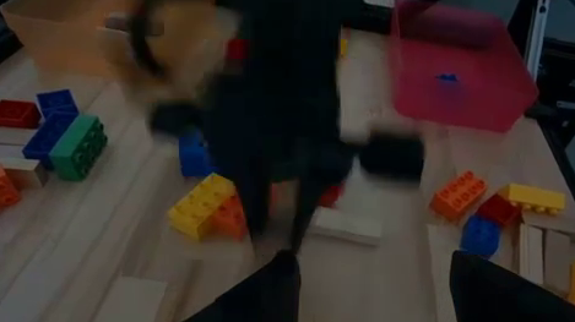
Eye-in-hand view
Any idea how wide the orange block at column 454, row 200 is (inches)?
1.3

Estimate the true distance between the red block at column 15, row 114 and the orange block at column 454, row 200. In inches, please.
18.1

